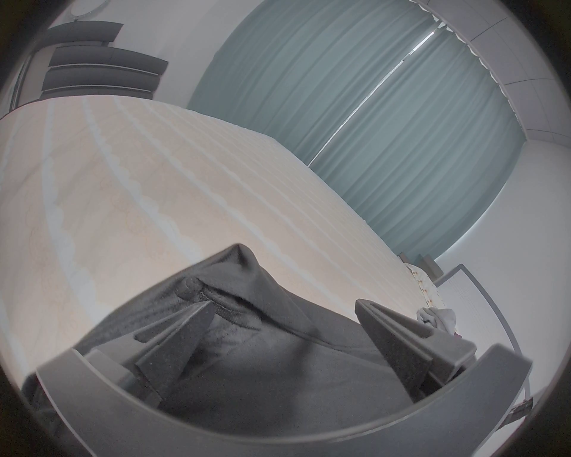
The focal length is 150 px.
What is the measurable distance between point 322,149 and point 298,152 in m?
0.216

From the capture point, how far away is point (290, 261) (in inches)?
7.30

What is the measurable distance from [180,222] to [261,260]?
8.7 centimetres

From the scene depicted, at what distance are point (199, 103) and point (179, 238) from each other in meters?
2.160

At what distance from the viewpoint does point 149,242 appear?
0.303 ft

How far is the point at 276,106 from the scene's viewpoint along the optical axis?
118.6cm

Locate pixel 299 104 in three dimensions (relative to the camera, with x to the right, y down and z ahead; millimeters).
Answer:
(126, -1088, 1125)

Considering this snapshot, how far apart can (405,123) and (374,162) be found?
0.451 meters

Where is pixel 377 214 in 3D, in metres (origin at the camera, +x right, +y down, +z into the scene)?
(0.857, -0.131, 1.301)

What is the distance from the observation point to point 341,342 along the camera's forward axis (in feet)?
0.431

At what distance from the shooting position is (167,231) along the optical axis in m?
0.108

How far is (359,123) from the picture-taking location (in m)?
1.040

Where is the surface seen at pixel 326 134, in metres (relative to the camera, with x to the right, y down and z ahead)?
(0.355, -0.795, 1.166)

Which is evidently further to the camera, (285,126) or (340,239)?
(285,126)

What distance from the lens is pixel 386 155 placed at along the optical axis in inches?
42.58

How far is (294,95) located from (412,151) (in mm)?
1131

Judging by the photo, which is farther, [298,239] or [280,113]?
[280,113]

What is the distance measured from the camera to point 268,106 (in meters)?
1.207

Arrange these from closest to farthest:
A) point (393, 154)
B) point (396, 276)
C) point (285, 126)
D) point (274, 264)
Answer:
point (274, 264) → point (396, 276) → point (393, 154) → point (285, 126)

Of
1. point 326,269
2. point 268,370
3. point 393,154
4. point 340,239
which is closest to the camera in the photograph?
point 268,370

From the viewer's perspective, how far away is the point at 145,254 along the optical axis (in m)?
0.085

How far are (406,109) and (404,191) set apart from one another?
2.372ft

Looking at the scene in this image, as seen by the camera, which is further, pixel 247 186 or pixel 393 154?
pixel 393 154
